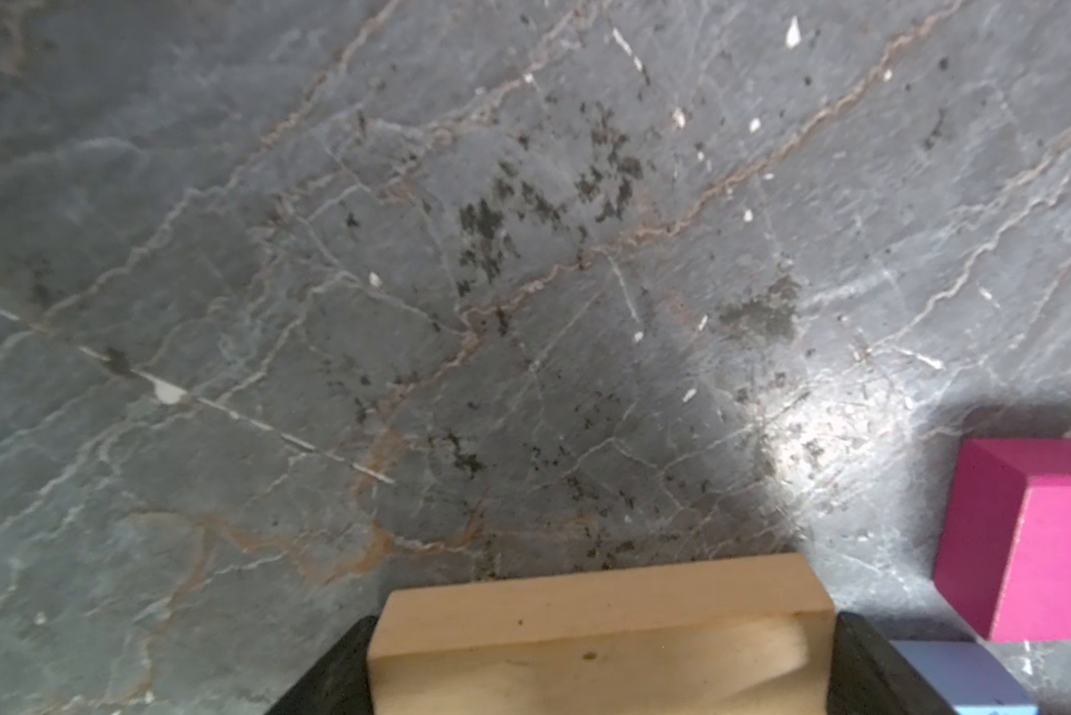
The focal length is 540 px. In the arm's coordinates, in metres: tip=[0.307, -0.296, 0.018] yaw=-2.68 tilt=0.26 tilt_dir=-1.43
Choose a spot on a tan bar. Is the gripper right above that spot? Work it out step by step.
Tan bar: at (594, 689)
Spot straight below the gripper: (607, 655)
Gap right in the image: about -0.003 m
Gap up in the image: about 0.001 m
Image right, in the arm's axes = (cos(yaw), sin(yaw)) = (cos(-2.68), sin(-2.68)) = (-0.895, -0.445)
Image up, in the arm's axes = (-sin(yaw), cos(yaw)) = (0.445, -0.895)
Move = gap right * image right + gap up * image up = -0.003 * (-0.895, -0.445) + 0.001 * (0.445, -0.895) = (0.003, 0.000) m
New position = tip + move = (0.307, -0.296) + (0.003, 0.000) = (0.310, -0.296) m
Distance to move = sqrt(0.003^2 + 0.000^2) = 0.003 m
Lined up (within 0.02 m)? 0.003 < 0.02, so yes
